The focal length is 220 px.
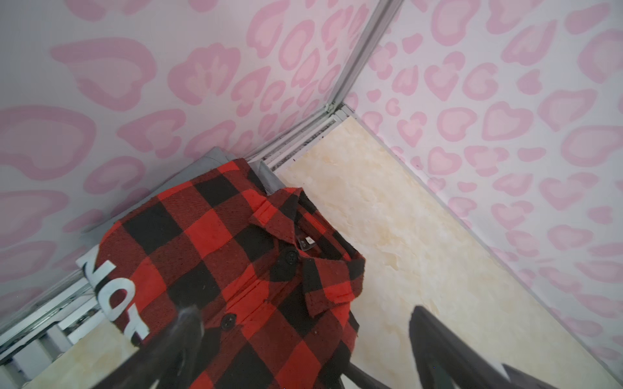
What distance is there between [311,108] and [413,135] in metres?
0.26

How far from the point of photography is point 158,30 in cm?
17.4

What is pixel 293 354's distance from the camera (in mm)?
197

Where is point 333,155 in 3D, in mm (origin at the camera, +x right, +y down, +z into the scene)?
(65, -81, 487)

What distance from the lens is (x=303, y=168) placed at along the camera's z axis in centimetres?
44.3

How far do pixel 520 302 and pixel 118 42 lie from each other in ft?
2.58

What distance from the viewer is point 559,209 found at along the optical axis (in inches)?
16.89

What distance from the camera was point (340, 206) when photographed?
17.20 inches

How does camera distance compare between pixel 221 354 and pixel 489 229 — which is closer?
pixel 221 354

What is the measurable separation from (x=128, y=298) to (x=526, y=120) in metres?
0.63

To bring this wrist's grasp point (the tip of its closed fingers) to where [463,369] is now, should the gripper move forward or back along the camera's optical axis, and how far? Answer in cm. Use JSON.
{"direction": "back", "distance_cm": 3.2}

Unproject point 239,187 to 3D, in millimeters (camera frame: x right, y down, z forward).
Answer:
(-80, -7, 272)

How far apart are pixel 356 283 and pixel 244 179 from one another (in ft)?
0.60

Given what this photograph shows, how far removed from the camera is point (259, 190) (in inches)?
11.62

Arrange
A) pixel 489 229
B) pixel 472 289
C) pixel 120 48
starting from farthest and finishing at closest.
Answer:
pixel 489 229
pixel 472 289
pixel 120 48

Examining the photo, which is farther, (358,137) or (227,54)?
(358,137)

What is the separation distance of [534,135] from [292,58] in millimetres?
453

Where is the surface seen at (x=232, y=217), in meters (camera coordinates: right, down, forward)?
(-0.083, 0.025, 0.253)

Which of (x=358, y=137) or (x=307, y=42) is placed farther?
(x=358, y=137)

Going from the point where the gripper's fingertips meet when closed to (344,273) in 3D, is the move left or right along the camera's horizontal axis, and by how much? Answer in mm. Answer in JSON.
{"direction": "right", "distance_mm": 46}

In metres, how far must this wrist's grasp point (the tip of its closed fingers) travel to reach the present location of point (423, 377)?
0.05

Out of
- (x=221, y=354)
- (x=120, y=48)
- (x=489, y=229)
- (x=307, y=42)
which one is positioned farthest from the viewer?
(x=489, y=229)

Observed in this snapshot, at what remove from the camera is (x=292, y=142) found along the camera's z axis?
492 mm

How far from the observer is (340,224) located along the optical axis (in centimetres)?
42.0

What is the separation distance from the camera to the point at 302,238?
31.0 cm

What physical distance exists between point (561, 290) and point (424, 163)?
0.41m

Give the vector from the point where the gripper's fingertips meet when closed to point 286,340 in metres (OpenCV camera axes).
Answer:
(-0.016, 0.077, 0.110)
